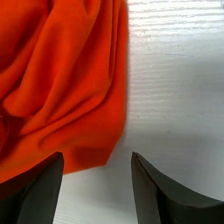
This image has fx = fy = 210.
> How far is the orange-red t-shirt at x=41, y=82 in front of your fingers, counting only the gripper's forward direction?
Along where the gripper points, the separation between its tips and the orange-red t-shirt at x=41, y=82 is 24 mm.
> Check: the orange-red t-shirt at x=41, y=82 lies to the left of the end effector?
Yes
